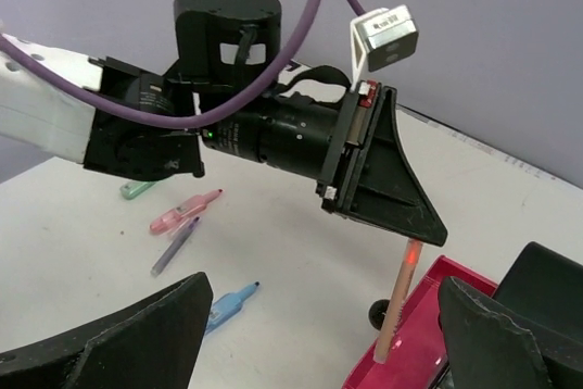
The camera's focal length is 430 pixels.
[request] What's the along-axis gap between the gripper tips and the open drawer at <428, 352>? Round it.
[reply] Approximately 9 cm.
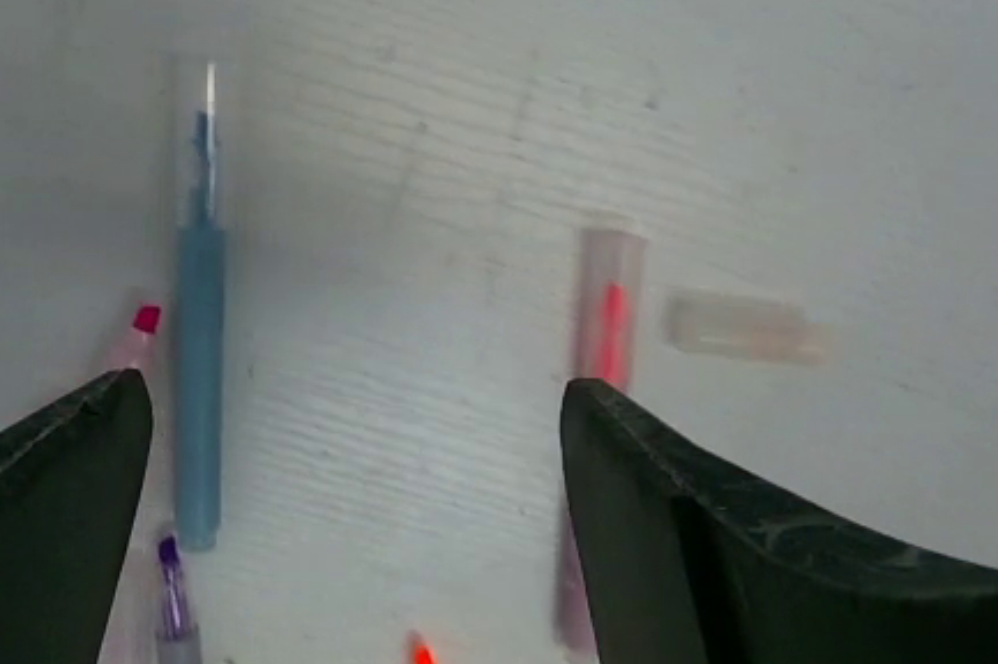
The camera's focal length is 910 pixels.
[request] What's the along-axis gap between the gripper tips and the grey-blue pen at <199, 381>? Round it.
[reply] Approximately 4 cm.
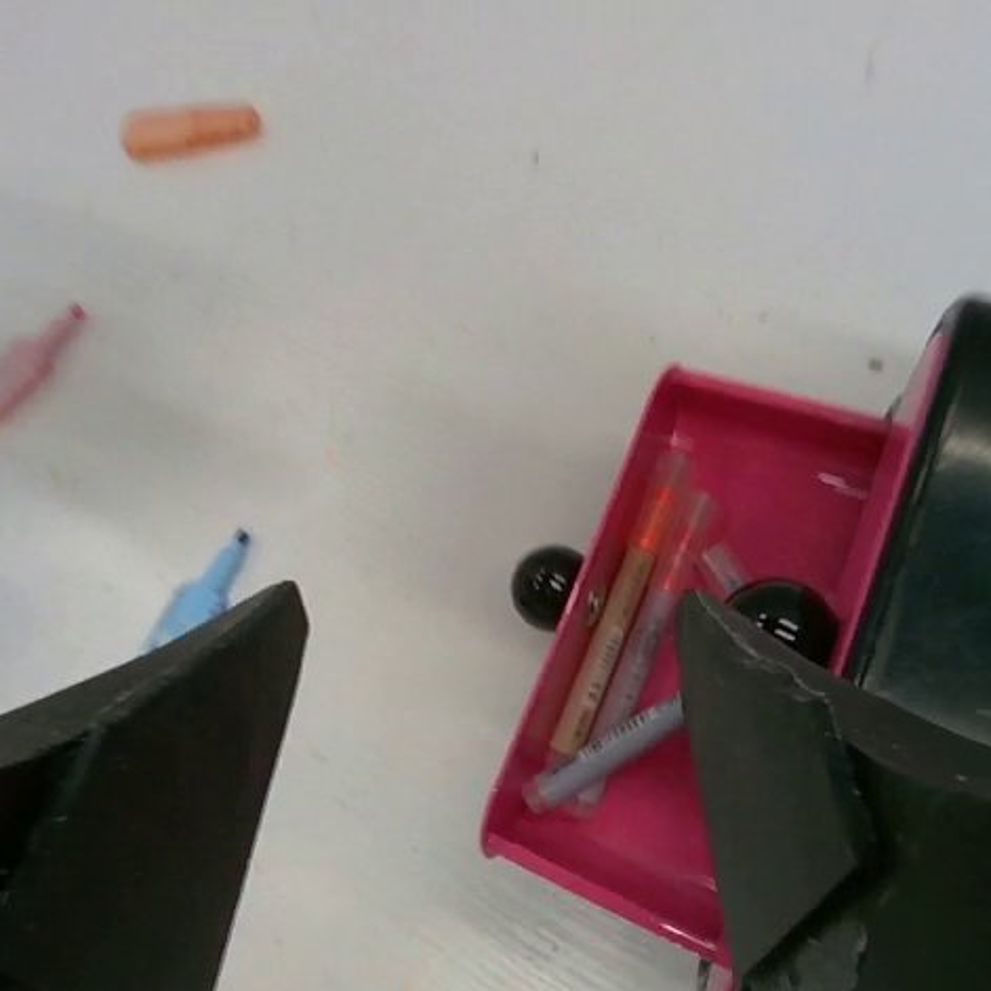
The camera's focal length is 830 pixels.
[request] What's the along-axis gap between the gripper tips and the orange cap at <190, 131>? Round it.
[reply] Approximately 39 cm.
